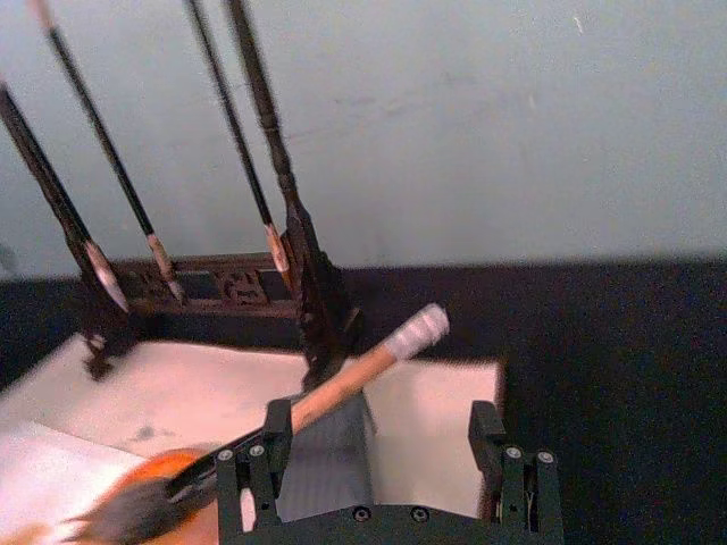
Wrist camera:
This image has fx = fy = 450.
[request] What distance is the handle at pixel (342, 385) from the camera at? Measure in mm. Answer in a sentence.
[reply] From the viewpoint of this photo, the handle at pixel (342, 385) is 236 mm away.
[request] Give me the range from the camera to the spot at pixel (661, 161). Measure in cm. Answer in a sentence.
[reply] The depth of the spot at pixel (661, 161) is 36.7 cm.
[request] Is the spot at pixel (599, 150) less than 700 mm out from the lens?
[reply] Yes
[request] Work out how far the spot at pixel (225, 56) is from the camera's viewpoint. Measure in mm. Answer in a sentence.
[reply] From where the picture was taken, the spot at pixel (225, 56) is about 446 mm away.
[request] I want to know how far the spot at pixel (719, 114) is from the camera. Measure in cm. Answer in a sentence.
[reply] Looking through the camera, the spot at pixel (719, 114) is about 33.7 cm away.
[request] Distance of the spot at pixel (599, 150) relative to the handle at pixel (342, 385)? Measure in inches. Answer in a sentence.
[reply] Measured in 3D, the distance from the handle at pixel (342, 385) to the spot at pixel (599, 150) is 12.0 in.
